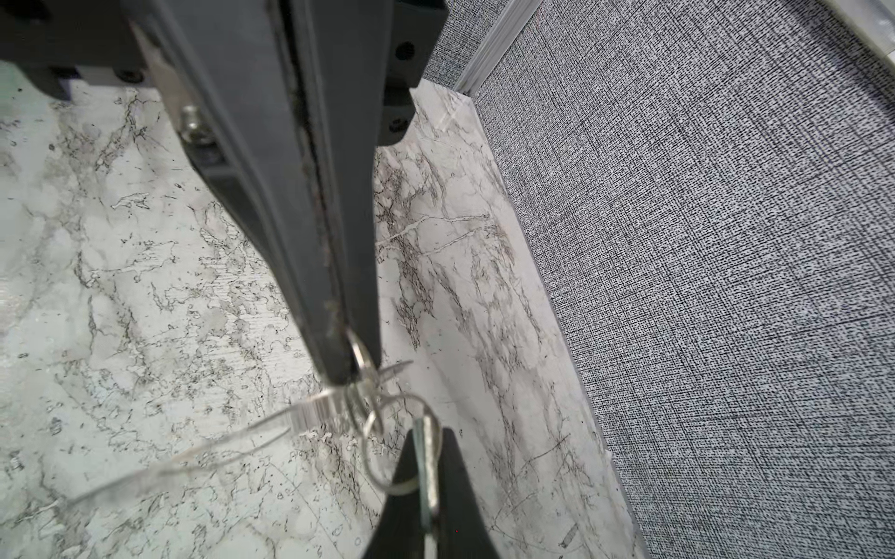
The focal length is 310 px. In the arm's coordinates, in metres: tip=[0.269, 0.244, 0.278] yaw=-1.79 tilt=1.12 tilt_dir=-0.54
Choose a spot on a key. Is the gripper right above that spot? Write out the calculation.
Key: at (430, 483)
Where the gripper would land: (269, 465)
Error right in the image ≈ -0.011 m, ignoring height (the point only appears right of the landing spot because of the viewpoint)
Error up in the image ≈ -0.009 m
Image right, in the arm's axes = (cos(yaw), sin(yaw)) = (cos(-1.79), sin(-1.79)) = (-0.217, -0.976)
Image up, in the arm's axes = (-sin(yaw), cos(yaw)) = (0.976, -0.217)
Move = error right * image right + error up * image up = -0.011 * (-0.217, -0.976) + (-0.009) * (0.976, -0.217) = (-0.006, 0.013) m
Goal = tip + move = (0.269, 0.244) + (-0.006, 0.013) = (0.263, 0.257) m
Distance to move = sqrt((-0.006)^2 + 0.013^2) = 0.014 m
Lined up (within 0.02 m)? 0.014 < 0.02, so yes
